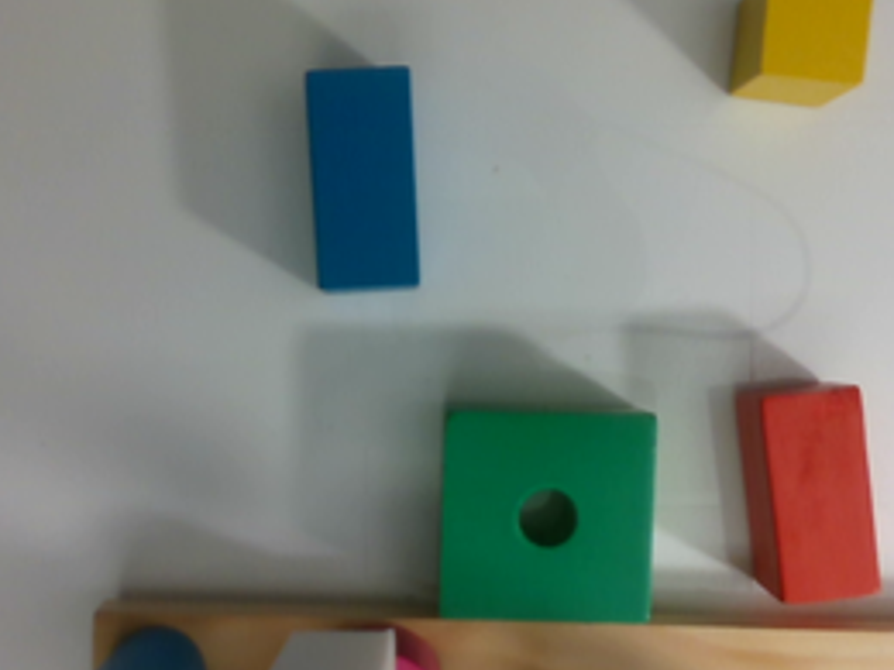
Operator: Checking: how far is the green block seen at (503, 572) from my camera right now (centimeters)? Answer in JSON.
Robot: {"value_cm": 29.7}
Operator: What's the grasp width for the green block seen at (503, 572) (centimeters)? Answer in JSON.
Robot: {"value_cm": 5.8}
